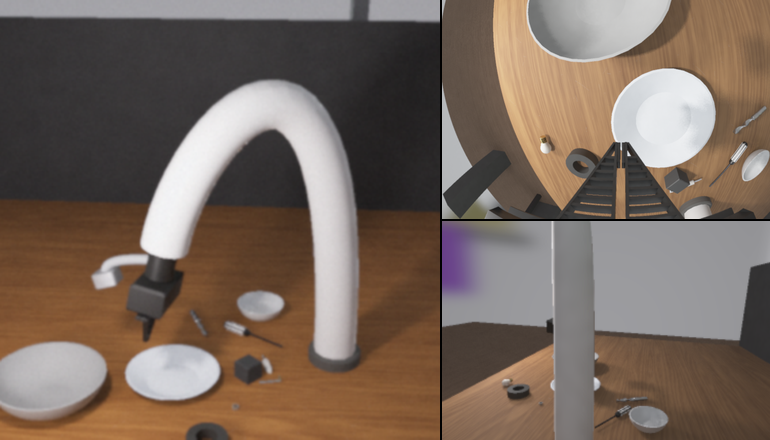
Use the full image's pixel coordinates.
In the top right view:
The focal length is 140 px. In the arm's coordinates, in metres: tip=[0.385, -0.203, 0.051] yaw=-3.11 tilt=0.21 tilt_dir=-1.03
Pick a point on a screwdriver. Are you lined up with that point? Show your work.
Screwdriver: pixel (734, 158)
Where the gripper would land: (629, 105)
Offset right in the image: about 0.217 m
Offset up in the image: about -0.103 m
Image right, in the arm's axes = (cos(yaw), sin(yaw)) = (cos(-3.11), sin(-3.11)) = (-1.000, -0.032)
Image up, in the arm's axes = (-sin(yaw), cos(yaw)) = (0.032, -1.000)
Move = offset right * image right + offset up * image up = 0.217 * (-1.000, -0.032) + (-0.103) * (0.032, -1.000) = (-0.220, 0.096) m
New position = tip + move = (0.385, -0.203) + (-0.220, 0.096) = (0.165, -0.107) m
Length of the move = sqrt((-0.220)^2 + 0.096^2) = 0.240 m
Lined up (within 0.02 m)? 0.240 >= 0.02, so no
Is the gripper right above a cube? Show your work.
Cube: pixel (676, 180)
Where the gripper would land: (629, 105)
Offset right in the image: about 0.086 m
Offset up in the image: about -0.126 m
Image right, in the arm's axes = (cos(yaw), sin(yaw)) = (cos(-3.11), sin(-3.11)) = (-1.000, -0.032)
Image up, in the arm's axes = (-sin(yaw), cos(yaw)) = (0.032, -1.000)
Move = offset right * image right + offset up * image up = 0.086 * (-1.000, -0.032) + (-0.126) * (0.032, -1.000) = (-0.090, 0.123) m
New position = tip + move = (0.385, -0.203) + (-0.090, 0.123) = (0.295, -0.080) m
Length of the move = sqrt((-0.090)^2 + 0.123^2) = 0.152 m
Lined up (within 0.02 m)? 0.152 >= 0.02, so no
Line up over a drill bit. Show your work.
Drill bit: pixel (748, 120)
Where the gripper would land: (629, 105)
Offset right in the image: about 0.224 m
Offset up in the image: about -0.022 m
Image right, in the arm's axes = (cos(yaw), sin(yaw)) = (cos(-3.11), sin(-3.11)) = (-1.000, -0.032)
Image up, in the arm's axes = (-sin(yaw), cos(yaw)) = (0.032, -1.000)
Move = offset right * image right + offset up * image up = 0.224 * (-1.000, -0.032) + (-0.022) * (0.032, -1.000) = (-0.225, 0.015) m
New position = tip + move = (0.385, -0.203) + (-0.225, 0.015) = (0.160, -0.188) m
Length of the move = sqrt((-0.225)^2 + 0.015^2) = 0.225 m
Lined up to begin with (within 0.02 m)? 0.225 >= 0.02, so no
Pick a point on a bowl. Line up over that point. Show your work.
Bowl: pixel (754, 164)
Where the gripper would land: (629, 105)
Offset right in the image: about 0.318 m
Offset up in the image: about -0.140 m
Image right, in the arm's axes = (cos(yaw), sin(yaw)) = (cos(-3.11), sin(-3.11)) = (-1.000, -0.032)
Image up, in the arm's axes = (-sin(yaw), cos(yaw)) = (0.032, -1.000)
Move = offset right * image right + offset up * image up = 0.318 * (-1.000, -0.032) + (-0.140) * (0.032, -1.000) = (-0.322, 0.130) m
New position = tip + move = (0.385, -0.203) + (-0.322, 0.130) = (0.063, -0.073) m
Length of the move = sqrt((-0.322)^2 + 0.130^2) = 0.347 m
Lined up to begin with (within 0.02 m)? 0.347 >= 0.02, so no
